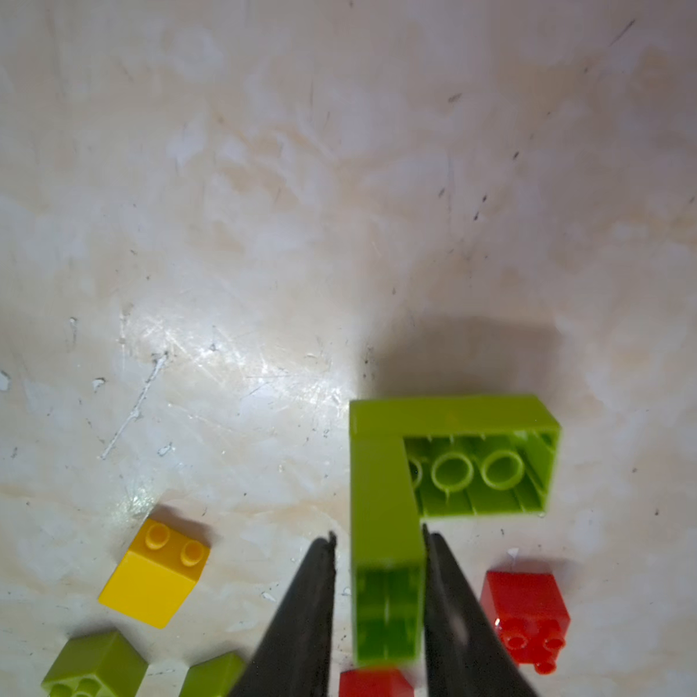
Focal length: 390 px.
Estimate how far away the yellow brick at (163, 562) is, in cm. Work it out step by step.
True size: about 4.2 cm
Opposite edges: (131, 616), (181, 533)
Size in the image = sqrt((181 - 131)^2 + (616 - 533)^2) = 97 px
Depth = focal length * true size / size in the image = 390 * 4.2 / 97 = 16.9 cm
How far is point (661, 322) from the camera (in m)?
0.133
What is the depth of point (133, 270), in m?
0.129
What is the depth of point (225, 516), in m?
0.172
